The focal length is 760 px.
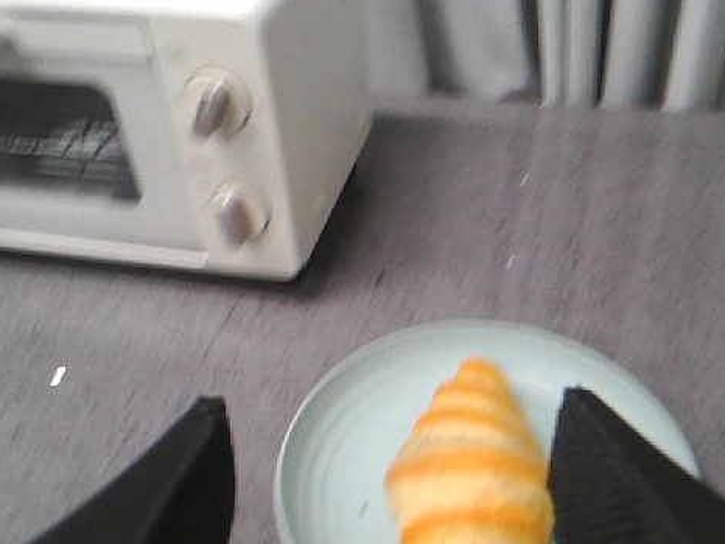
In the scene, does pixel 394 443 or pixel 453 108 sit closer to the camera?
pixel 394 443

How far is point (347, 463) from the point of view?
1.313ft

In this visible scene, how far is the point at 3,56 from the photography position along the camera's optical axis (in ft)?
1.422

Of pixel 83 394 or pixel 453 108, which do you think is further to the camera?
pixel 453 108

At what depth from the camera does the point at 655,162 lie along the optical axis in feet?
2.006

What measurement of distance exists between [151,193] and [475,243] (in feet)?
0.728

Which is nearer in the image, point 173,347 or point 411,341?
point 411,341

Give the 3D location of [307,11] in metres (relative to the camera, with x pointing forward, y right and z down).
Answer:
(0.441, -0.032, -0.152)

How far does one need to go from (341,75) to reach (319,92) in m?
0.047

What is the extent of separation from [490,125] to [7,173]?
391 mm

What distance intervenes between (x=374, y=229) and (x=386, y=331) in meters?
0.111

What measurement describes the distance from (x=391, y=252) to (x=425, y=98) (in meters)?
0.247

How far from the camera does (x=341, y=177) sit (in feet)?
1.792

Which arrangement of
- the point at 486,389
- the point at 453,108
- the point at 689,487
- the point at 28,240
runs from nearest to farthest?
the point at 689,487
the point at 486,389
the point at 28,240
the point at 453,108

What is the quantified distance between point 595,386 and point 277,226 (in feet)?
0.668

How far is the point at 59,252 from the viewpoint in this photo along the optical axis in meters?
0.525

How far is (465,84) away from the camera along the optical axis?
75.6cm

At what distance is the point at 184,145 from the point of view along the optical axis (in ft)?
1.458

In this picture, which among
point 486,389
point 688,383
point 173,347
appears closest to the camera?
point 486,389

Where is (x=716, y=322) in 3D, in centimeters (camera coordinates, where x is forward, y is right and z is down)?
(46.3, 21.8, 3.1)

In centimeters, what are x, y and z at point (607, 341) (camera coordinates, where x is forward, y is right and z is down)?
(45.7, 14.8, 4.2)

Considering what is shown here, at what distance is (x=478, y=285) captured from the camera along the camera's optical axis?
19.93 inches

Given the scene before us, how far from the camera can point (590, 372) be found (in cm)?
41.3
